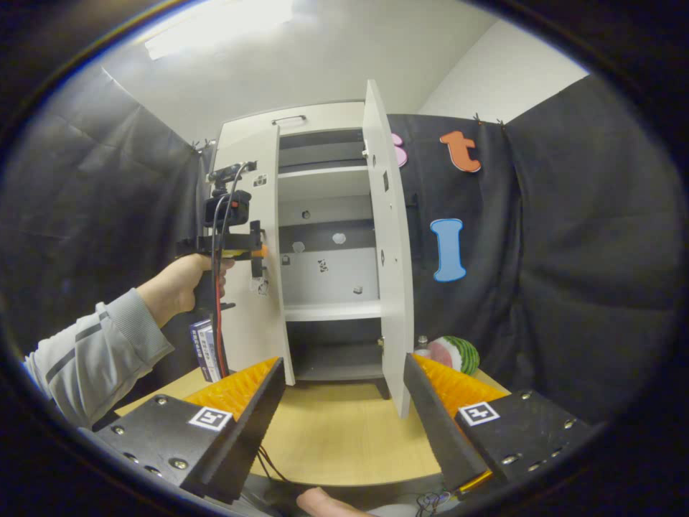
the spot at (362,174) depth (from camera) - 63 cm
striped melon-like ball (x, y) - (455,353)
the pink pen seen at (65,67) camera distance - Not found
the desk seen at (340,431) depth from viewpoint - 40 cm
